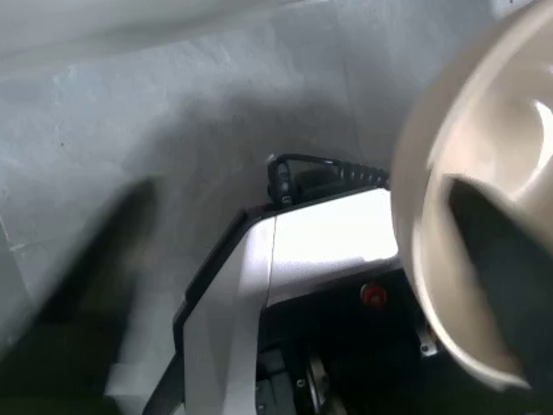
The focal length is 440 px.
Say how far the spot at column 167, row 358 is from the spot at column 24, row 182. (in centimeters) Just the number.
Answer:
36.6
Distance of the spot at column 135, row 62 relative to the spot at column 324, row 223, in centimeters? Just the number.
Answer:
38.1
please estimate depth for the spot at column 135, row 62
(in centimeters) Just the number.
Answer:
63.3
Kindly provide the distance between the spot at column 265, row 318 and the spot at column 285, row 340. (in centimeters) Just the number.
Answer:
4.8
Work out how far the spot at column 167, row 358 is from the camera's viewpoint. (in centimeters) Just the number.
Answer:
73.6
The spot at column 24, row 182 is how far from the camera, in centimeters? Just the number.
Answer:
64.3
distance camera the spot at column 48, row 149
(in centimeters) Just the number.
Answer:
63.8
